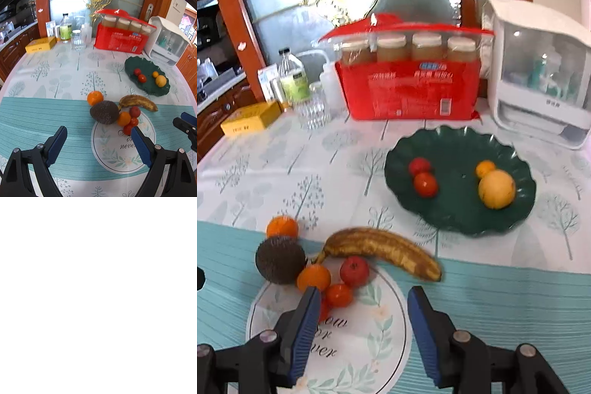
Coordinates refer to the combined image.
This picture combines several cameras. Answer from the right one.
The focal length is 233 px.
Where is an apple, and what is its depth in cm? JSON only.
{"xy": [354, 270], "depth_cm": 25.4}
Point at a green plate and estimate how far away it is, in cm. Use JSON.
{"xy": [458, 212], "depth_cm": 29.8}
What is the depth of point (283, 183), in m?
0.404
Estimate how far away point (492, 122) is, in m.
0.428
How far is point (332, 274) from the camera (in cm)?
28.5
